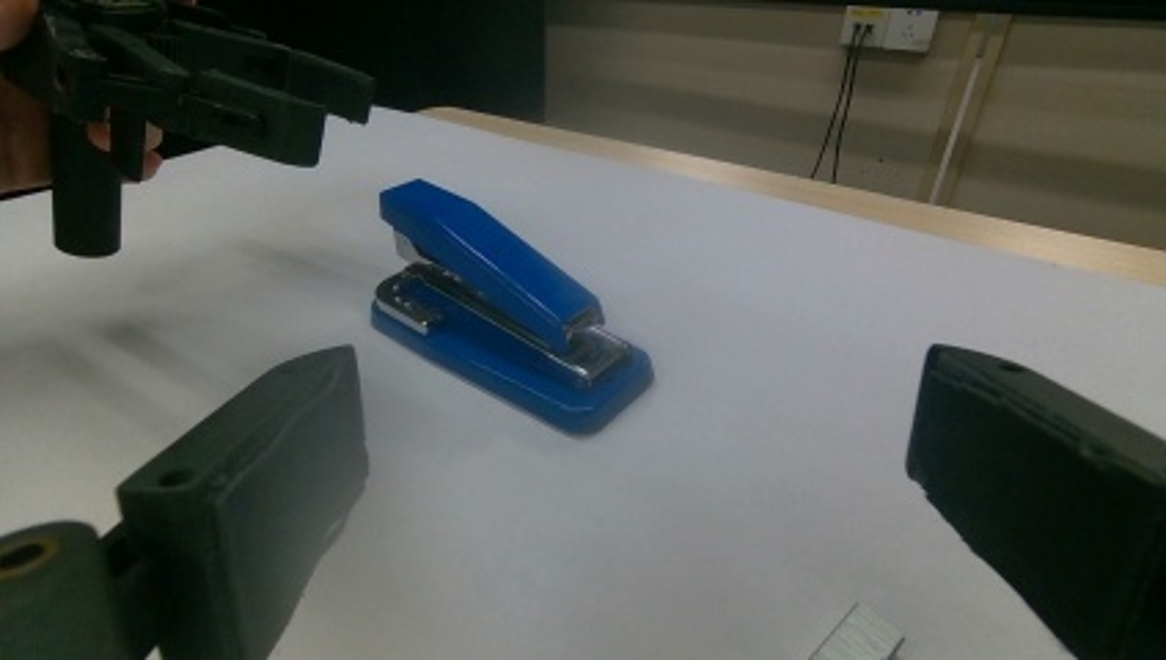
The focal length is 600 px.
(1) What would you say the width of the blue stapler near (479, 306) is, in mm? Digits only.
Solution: 59
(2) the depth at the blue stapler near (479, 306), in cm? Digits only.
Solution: 24.7
